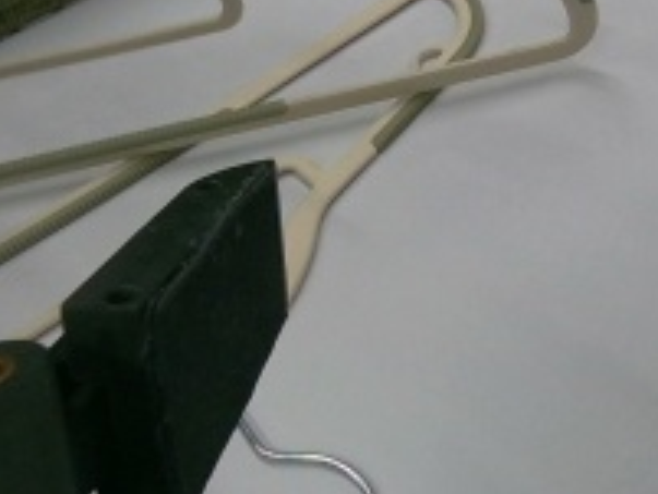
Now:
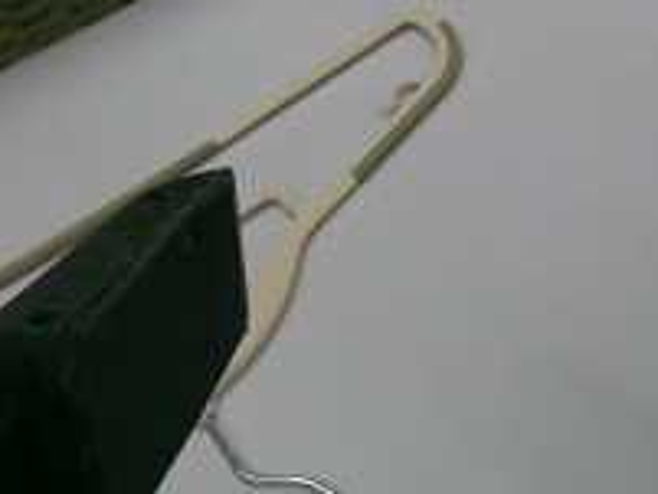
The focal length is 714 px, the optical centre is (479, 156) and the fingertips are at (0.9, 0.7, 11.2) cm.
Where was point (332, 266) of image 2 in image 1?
[351, 237]
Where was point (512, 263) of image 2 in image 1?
[536, 237]
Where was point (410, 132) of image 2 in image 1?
[431, 100]
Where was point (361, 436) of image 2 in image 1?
[383, 414]
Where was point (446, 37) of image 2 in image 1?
[469, 3]
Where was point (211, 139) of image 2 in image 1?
[227, 105]
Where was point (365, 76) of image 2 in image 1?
[385, 42]
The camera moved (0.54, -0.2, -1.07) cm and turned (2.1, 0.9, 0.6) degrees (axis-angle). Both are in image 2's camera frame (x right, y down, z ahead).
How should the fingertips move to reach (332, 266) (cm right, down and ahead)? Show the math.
Match in image 1: (351, 237)
Lens distortion: small
Without the rotation = (351, 237) rotated by (-2.1, -0.9, -0.6) degrees = (340, 265)
Parallax in x = 340 - 332 = 8 px, too small to triangulate
Depth ~ 26.6 cm
Right of the camera = (x - centre x) * depth / focal length = (332 - 479) * 26.6 / 714 = -5.5 cm
Down from the camera = (y - centre y) * depth / focal length = (266 - 156) * 26.6 / 714 = 4.1 cm
Offset = (right, down, depth) - fingertips = (-5.5, 4.1, 26.6) - (0.9, 0.7, 11.2) = (-6.4, 3.4, 15.4) cm
Between the fingers? no
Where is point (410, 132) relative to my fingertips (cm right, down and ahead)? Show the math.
Match in image 1: (431, 100)
Lens distortion: small
Without the rotation = (431, 100) rotated by (-2.1, -0.9, -0.6) degrees = (419, 127)
Parallax in x = 419 - 410 = 9 px, too small to triangulate
Depth ~ 32.0 cm
Right of the camera = (x - centre x) * depth / focal length = (410 - 479) * 32.0 / 714 = -3.1 cm
Down from the camera = (y - centre y) * depth / focal length = (132 - 156) * 32.0 / 714 = -1.1 cm
Offset = (right, down, depth) - fingertips = (-3.1, -1.1, 32.0) - (0.9, 0.7, 11.2) = (-4.0, -1.8, 20.8) cm
Between the fingers? no
